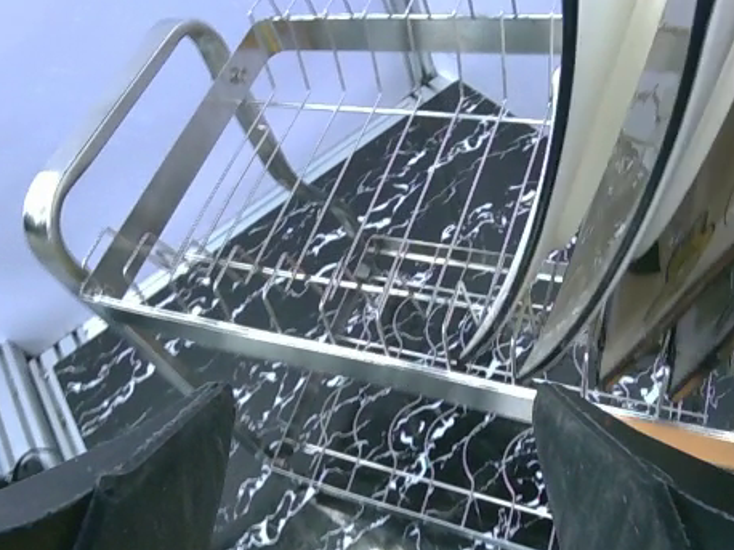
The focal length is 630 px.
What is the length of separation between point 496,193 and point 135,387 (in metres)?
0.515

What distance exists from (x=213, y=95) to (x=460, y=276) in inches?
15.28

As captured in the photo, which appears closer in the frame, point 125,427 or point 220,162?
point 125,427

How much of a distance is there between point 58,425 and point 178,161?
0.513 metres

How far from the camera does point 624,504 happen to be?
89 millimetres

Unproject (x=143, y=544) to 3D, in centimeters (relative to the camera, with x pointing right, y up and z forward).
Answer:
(-3.4, -4.1, 9.3)

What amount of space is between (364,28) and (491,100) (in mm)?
503

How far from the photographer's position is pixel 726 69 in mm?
148

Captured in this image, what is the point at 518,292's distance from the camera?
0.735 ft

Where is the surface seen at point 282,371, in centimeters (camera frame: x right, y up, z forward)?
(-9.8, -11.3, 73.5)

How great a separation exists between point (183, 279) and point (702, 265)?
76.2 cm

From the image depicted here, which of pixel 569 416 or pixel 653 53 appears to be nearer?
pixel 569 416

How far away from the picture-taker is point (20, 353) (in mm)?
876

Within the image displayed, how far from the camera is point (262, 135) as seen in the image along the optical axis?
0.510 m

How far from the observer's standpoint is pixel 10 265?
823 mm

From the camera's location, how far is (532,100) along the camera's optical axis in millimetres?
825

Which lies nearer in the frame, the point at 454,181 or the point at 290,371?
the point at 290,371

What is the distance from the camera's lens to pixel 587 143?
0.545 feet

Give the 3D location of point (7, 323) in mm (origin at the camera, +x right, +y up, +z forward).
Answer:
(-492, -67, 867)

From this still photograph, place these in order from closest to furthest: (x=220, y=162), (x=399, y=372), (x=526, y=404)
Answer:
1. (x=526, y=404)
2. (x=399, y=372)
3. (x=220, y=162)

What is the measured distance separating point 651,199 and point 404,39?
0.314 metres

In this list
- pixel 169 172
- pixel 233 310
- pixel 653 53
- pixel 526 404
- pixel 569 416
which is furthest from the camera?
pixel 233 310

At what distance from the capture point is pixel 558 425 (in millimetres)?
124
